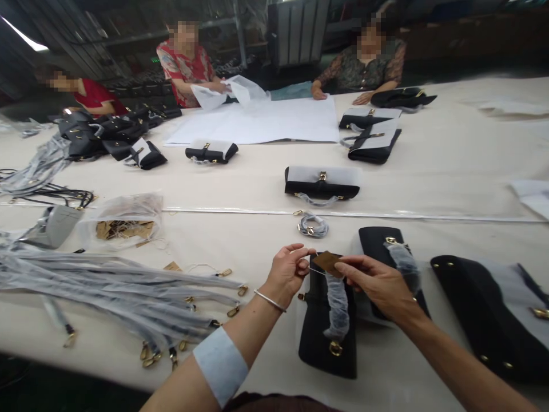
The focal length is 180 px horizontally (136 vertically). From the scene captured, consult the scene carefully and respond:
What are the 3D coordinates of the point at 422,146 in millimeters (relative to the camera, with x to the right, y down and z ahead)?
(589, -325, 809)

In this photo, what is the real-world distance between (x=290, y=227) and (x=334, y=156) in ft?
1.62

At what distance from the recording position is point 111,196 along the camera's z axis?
720 mm

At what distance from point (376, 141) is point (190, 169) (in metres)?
0.83

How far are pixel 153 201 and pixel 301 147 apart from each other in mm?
771

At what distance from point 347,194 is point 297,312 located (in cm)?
47.8

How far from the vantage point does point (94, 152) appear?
89.3 centimetres

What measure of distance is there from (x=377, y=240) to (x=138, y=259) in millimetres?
712

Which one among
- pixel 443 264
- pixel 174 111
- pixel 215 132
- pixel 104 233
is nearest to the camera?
pixel 443 264

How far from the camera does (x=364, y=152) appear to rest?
77.5 centimetres

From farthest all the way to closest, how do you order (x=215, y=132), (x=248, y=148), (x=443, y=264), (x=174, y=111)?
(x=174, y=111), (x=215, y=132), (x=248, y=148), (x=443, y=264)

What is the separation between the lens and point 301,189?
65.6 cm

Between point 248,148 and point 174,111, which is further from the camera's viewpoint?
point 174,111

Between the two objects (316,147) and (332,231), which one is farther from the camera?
(316,147)

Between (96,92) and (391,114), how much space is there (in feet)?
7.26

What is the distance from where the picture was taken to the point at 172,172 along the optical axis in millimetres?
815

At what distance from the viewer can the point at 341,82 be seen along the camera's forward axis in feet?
4.36

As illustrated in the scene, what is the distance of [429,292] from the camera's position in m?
0.51

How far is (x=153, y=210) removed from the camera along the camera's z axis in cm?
62.8

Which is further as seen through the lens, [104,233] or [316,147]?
[316,147]

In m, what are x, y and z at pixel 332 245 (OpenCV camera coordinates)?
(0.166, 0.154, 0.572)

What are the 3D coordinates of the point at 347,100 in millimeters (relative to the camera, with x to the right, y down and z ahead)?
(483, -945, 1237)

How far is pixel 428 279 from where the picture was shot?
0.54 meters
